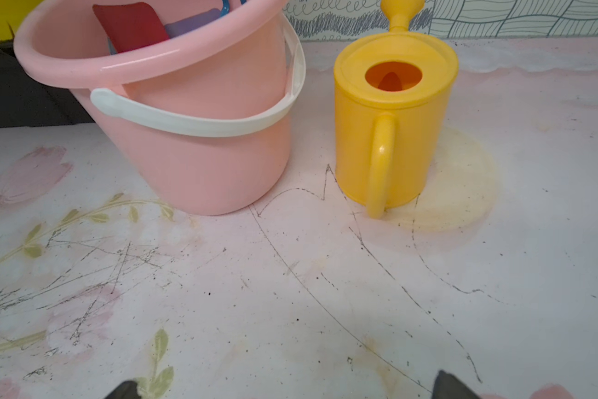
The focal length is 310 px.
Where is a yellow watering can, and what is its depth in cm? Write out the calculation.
Location: (394, 68)
Edges: (335, 85), (443, 116)
Apparent span = sqrt((443 - 335)^2 + (116 - 85)^2) = 112 px
Physical span: about 8.8 cm
Depth = focal length * physical span / apparent span = 310 * 8.8 / 112 = 24.4 cm
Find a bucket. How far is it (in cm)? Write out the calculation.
Location: (188, 101)
Edges: (40, 82), (302, 82)
Apparent span = 302 - 40 = 262 px
Physical span: about 19.1 cm
Depth = focal length * physical span / apparent span = 310 * 19.1 / 262 = 22.6 cm
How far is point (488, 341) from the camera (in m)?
0.233
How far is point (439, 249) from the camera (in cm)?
28.0
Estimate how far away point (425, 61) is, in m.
0.238
